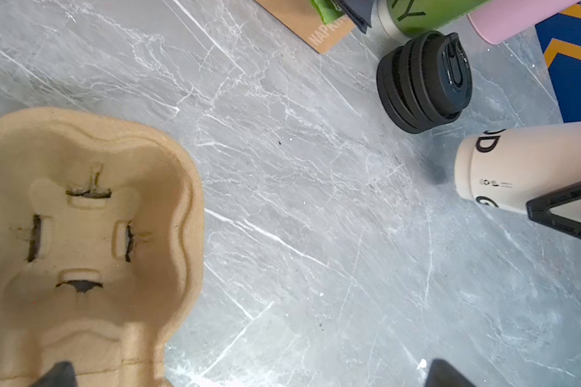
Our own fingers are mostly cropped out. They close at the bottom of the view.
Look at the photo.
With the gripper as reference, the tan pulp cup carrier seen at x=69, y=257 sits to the left.
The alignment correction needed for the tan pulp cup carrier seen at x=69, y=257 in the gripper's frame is 9 cm left and 3 cm down.
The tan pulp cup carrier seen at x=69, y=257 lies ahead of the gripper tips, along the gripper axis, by 9 cm.
